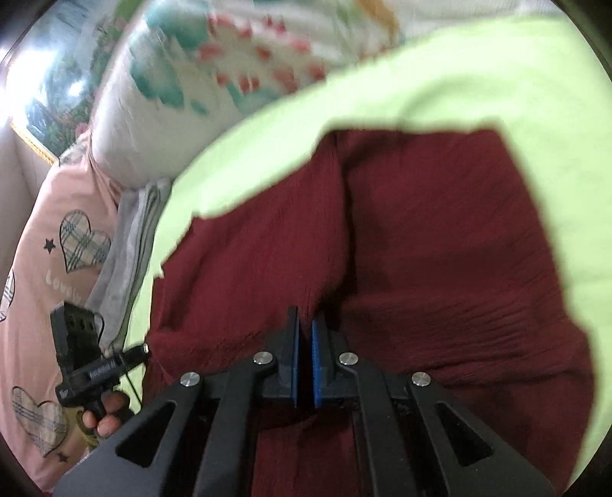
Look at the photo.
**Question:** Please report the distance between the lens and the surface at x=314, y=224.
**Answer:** 17.0 cm.

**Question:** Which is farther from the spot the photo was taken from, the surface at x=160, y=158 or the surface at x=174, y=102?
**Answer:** The surface at x=160, y=158.

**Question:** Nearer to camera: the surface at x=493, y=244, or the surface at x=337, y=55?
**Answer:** The surface at x=493, y=244.

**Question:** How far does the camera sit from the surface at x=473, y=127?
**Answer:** 13.4 cm.

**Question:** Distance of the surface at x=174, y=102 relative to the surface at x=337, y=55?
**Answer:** 33.4 cm.

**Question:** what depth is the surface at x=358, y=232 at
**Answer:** 15.9 cm.

